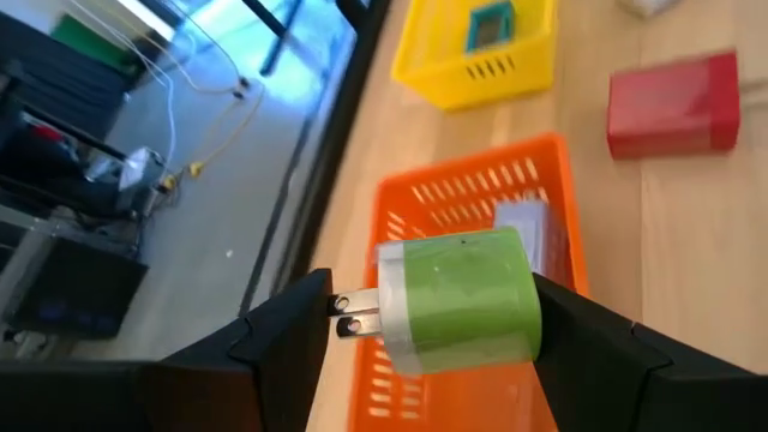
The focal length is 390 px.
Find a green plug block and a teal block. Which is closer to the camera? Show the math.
Green plug block: at (462, 299), depth ≈ 8.5 cm
Teal block: at (491, 24), depth ≈ 31.7 cm
Comparison: 8.5 < 31.7
Closer: green plug block
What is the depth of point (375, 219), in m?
0.238
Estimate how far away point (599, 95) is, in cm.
25.2
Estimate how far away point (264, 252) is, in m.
1.807
